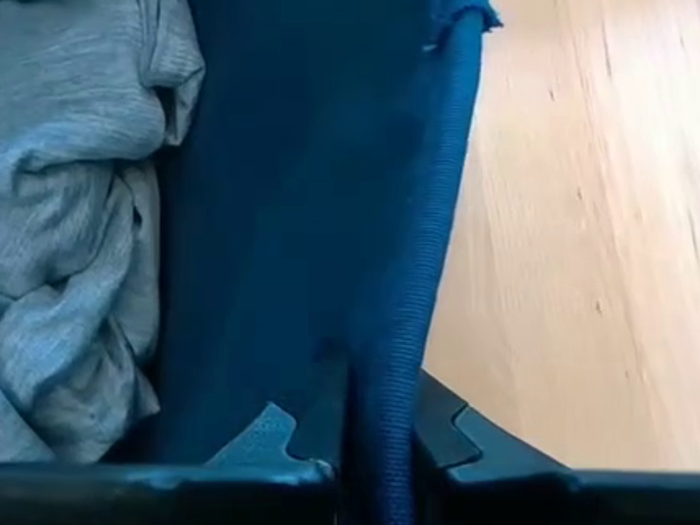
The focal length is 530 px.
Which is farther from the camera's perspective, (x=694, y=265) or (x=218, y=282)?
(x=694, y=265)

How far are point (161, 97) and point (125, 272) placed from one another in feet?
0.195

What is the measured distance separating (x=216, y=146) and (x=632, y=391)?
7.03 inches

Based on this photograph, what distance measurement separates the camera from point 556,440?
0.214 metres

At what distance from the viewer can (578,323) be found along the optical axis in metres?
0.221

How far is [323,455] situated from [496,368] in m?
0.174

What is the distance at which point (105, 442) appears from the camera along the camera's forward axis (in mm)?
152

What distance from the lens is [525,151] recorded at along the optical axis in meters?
0.237

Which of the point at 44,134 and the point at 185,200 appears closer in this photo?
the point at 44,134

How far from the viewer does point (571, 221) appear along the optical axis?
22.8cm

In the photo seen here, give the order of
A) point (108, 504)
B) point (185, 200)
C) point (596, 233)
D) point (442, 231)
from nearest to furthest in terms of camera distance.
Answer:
point (108, 504), point (442, 231), point (185, 200), point (596, 233)

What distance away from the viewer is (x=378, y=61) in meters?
0.111

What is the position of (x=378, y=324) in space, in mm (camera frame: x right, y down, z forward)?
(4, 10, 87)

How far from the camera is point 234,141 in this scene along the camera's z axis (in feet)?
0.519

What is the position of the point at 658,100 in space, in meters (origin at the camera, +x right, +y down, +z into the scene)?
(0.124, -0.066, 0.232)

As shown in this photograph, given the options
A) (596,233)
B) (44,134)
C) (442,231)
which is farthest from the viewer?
(596,233)

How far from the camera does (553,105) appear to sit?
238 mm

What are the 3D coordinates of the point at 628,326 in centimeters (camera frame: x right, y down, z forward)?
(10.7, 2.5, 21.8)

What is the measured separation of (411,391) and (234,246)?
0.293 feet

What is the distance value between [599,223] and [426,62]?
0.157 m

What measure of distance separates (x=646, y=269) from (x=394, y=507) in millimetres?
189

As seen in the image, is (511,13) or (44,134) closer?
(44,134)

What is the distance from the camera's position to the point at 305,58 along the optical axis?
0.440 feet
